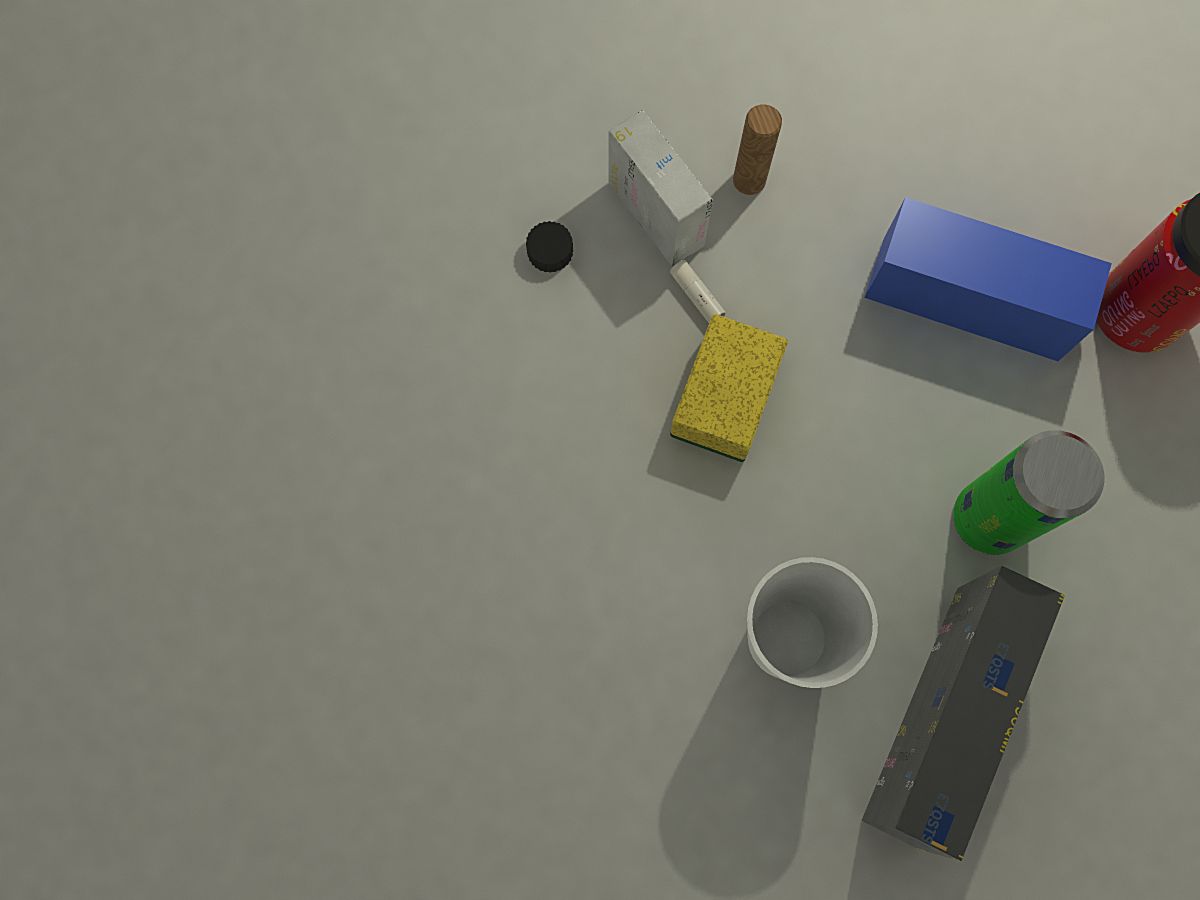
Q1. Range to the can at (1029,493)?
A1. roughly 68.7 cm

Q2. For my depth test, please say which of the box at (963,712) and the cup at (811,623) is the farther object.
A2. the cup

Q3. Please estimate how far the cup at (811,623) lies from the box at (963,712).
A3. roughly 13.1 cm

